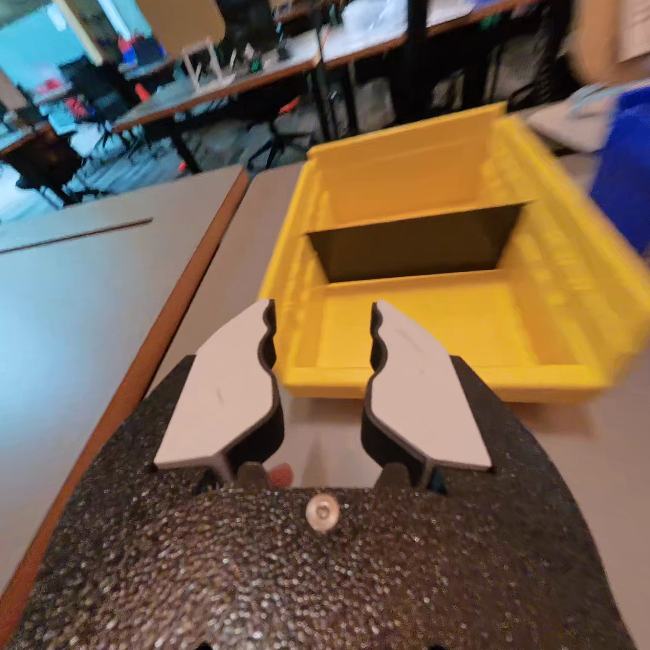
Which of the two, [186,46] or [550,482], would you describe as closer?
[550,482]

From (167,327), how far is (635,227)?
1.622ft

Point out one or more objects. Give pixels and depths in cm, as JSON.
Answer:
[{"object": "yellow bin", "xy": [501, 339], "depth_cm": 23.8}, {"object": "dark flat divider", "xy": [415, 250], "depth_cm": 27.7}]

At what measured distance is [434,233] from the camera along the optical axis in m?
0.260

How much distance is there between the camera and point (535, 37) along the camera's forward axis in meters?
2.494

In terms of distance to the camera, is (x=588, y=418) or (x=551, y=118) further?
(x=551, y=118)

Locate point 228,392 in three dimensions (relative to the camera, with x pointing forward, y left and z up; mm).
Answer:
(77, 27, -19)

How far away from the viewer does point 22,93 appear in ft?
6.084

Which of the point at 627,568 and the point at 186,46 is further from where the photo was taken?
the point at 186,46

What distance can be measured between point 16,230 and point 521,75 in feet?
10.500

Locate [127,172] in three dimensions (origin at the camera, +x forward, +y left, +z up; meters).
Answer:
(3.516, 2.552, 1.967)

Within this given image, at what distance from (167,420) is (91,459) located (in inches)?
10.92

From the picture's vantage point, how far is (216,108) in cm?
153.9

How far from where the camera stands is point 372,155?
0.332m

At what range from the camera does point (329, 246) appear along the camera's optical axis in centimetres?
28.6

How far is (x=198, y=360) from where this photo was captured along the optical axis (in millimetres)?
88

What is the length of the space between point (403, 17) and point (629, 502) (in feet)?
6.234

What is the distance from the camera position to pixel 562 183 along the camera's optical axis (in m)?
0.194
